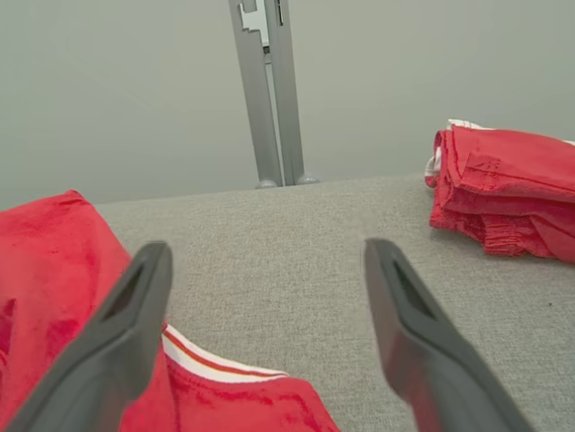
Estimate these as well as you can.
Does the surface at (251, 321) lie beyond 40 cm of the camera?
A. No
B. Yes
A
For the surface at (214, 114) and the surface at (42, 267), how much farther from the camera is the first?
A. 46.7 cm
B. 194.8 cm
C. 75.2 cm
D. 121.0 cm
A
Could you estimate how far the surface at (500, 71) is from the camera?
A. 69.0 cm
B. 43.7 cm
A
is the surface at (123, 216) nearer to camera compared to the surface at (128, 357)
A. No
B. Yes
A
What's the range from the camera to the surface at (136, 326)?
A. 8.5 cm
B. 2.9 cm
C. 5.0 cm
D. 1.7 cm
A
